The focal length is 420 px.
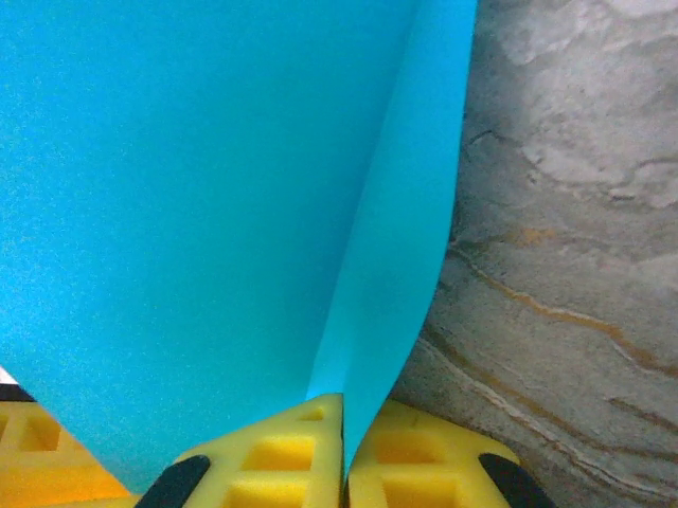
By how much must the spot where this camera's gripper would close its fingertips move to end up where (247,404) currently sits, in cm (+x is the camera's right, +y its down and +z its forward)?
(-2.3, 0.1, 0.6)

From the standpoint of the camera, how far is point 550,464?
0.068 m

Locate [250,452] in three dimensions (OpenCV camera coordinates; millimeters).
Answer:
(-15, 33, 68)

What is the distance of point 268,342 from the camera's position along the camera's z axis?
94 millimetres

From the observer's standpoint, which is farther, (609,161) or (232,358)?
(232,358)

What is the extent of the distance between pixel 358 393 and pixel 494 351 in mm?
27

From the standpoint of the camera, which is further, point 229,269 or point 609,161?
point 229,269

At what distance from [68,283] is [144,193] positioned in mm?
25

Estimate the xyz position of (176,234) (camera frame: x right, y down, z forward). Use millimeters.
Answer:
(-33, -4, 83)

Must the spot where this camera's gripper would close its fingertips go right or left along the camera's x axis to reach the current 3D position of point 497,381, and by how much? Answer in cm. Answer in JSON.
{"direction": "right", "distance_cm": 2.6}

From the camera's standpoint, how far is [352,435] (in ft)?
0.233

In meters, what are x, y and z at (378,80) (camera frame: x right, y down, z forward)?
(0.007, -0.030, 0.071)

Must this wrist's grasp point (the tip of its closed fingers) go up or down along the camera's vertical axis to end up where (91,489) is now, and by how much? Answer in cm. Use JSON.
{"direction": "down", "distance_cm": 2.3}

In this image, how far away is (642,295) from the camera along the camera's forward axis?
54 millimetres

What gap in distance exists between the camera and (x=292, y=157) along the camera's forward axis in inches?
3.04

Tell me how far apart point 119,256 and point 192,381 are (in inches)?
1.30

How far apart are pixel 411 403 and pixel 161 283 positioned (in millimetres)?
57

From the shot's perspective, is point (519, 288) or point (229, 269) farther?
point (229, 269)

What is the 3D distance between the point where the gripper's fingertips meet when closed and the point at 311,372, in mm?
12

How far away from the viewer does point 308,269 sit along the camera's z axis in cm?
8.7

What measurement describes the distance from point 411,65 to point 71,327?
3.35 inches

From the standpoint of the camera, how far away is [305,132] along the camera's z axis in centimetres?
7.5

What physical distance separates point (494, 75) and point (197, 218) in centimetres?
5.8

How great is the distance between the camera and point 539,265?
0.062 meters

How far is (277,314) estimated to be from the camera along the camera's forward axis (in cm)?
9.1
